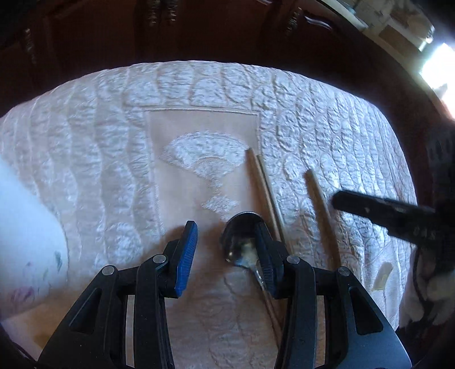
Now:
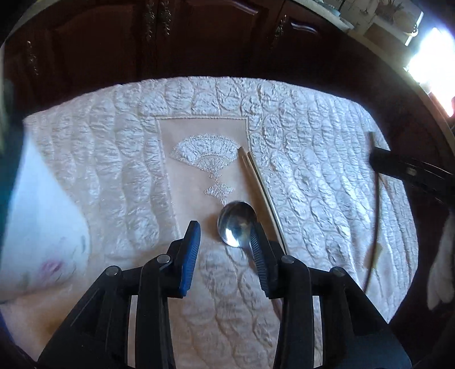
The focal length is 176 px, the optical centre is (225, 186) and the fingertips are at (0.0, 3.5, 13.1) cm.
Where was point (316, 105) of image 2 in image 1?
[336, 104]
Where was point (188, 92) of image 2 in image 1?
[186, 78]
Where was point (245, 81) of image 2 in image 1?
[258, 69]
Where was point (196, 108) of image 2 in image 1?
[195, 98]
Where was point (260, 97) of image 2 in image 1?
[275, 89]
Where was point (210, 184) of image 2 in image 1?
[208, 196]
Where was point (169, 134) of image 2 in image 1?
[160, 130]
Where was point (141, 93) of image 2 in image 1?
[128, 79]
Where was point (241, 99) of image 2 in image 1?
[252, 90]
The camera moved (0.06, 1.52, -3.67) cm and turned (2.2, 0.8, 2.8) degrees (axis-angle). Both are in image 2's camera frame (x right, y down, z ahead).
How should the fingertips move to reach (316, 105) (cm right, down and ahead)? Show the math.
Same point in image 1: (336, 104)
Lens distortion: too large to triangulate
Depth by eye ≈ 23.1 cm
Right of the camera ≈ 14.5 cm
Down from the camera ≈ -12.8 cm
From the fingertips = (right, down, depth) − fingertips = (14.5, -12.8, 23.1) − (0.0, 3.5, 13.1) = (14.5, -16.3, 10.0) cm
Between the fingers? no
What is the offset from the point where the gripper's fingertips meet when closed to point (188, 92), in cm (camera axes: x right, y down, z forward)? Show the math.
Same point in image 1: (186, 78)
Lens distortion: too large to triangulate
Depth by eye ≈ 16.7 cm
Right of the camera ≈ -4.0 cm
Down from the camera ≈ -10.1 cm
From the fingertips = (right, down, depth) − fingertips = (-4.0, -10.1, 16.7) − (0.0, 3.5, 13.1) = (-4.0, -13.6, 3.6) cm
Between the fingers? no
